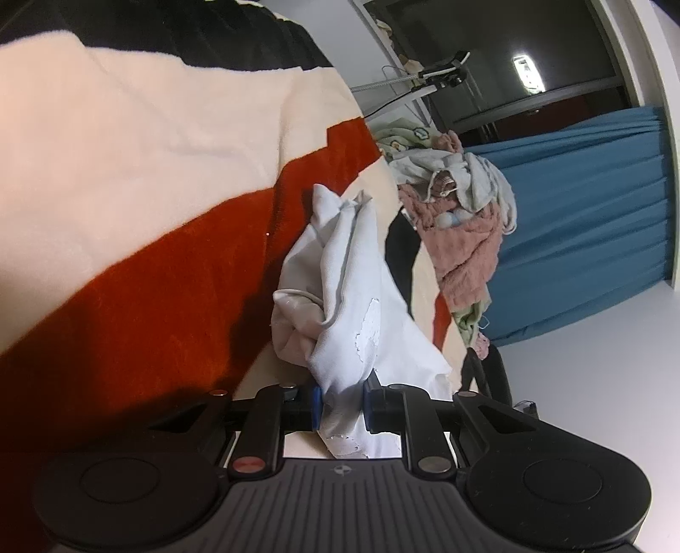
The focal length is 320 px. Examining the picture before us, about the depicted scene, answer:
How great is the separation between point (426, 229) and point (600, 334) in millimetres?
1609

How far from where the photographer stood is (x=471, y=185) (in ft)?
3.787

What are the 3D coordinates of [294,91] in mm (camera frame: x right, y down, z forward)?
(-50, -200, 267)

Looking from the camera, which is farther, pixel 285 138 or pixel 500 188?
pixel 500 188

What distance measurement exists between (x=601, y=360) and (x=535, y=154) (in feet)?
4.405

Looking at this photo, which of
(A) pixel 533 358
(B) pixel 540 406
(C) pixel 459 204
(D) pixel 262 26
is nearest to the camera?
(D) pixel 262 26

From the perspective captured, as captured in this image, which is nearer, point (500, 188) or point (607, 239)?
point (500, 188)

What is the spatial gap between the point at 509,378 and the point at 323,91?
6.797ft

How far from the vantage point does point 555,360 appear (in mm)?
1749

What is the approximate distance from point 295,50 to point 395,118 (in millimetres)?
1232

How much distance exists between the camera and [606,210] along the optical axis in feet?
4.644

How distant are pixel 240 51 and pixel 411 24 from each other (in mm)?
1642

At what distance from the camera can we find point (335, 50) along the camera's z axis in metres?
1.245

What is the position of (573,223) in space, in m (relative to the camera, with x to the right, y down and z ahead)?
(1.386, -0.419, 1.524)

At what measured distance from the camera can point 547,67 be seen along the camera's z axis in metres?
1.178

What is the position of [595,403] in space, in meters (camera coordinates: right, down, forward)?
(1.467, 0.645, 1.335)

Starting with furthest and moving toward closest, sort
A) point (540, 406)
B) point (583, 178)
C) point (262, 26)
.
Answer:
1. point (540, 406)
2. point (583, 178)
3. point (262, 26)

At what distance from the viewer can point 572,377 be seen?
1.569m

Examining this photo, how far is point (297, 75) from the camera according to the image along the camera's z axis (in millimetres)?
280

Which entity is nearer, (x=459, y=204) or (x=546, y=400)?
(x=459, y=204)

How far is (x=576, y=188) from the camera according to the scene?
1.400 metres

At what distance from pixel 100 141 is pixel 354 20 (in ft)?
5.530

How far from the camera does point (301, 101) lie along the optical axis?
0.278 metres
